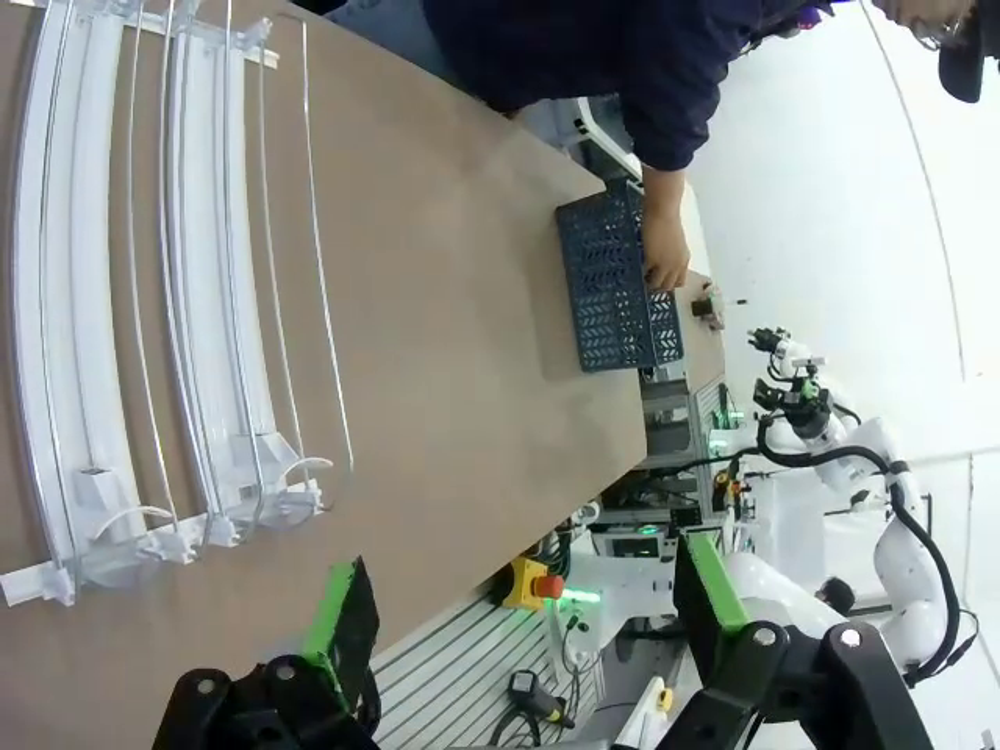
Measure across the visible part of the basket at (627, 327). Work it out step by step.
Actual size ≈ 27.7 cm
Edge pixels: (605, 193), (633, 367)
Size in pixels = √((633 − 605)² + (367 − 193)²) = 176 px
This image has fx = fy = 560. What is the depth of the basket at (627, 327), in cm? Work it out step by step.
Depth = focal length × actual size / size in pixels = 560 × 27.7 / 176 = 88.1 cm
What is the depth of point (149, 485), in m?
0.290
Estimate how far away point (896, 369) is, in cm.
376.3
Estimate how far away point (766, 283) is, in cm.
415.3
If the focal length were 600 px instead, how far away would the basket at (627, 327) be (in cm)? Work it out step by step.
Depth = focal length × actual size / size in pixels = 600 × 27.7 / 176 = 94.4 cm
